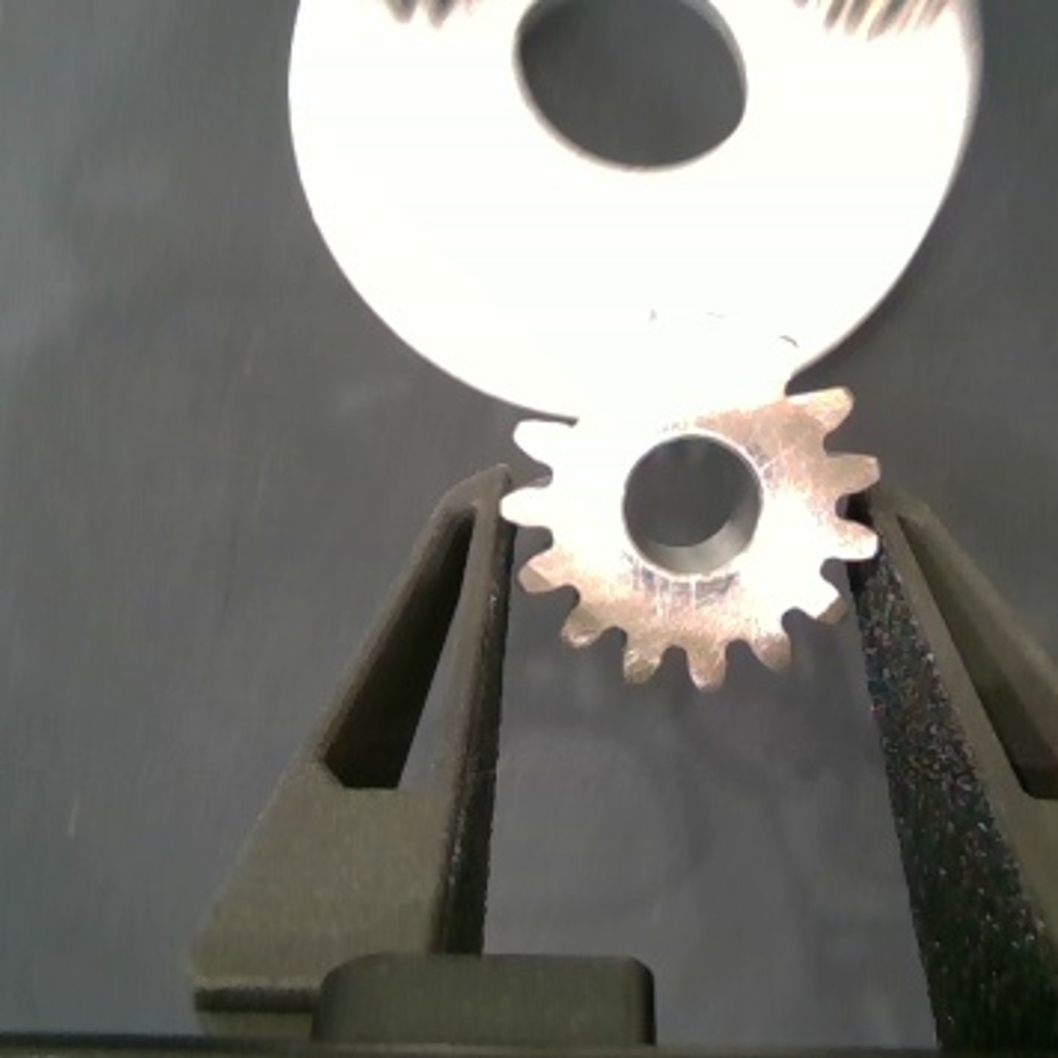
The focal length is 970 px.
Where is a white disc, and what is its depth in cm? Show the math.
Position in the image: (521, 248)
Endpoints: (313, 208), (937, 208)
Apparent size = 937 - 313 = 624 px
True size ≈ 12.7 cm
Distance from the camera = focal length · true size / apparent size = 970 · 12.7 / 624 = 19.7 cm
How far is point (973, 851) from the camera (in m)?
0.080
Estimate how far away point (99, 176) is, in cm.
19.9
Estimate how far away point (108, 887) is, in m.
0.197
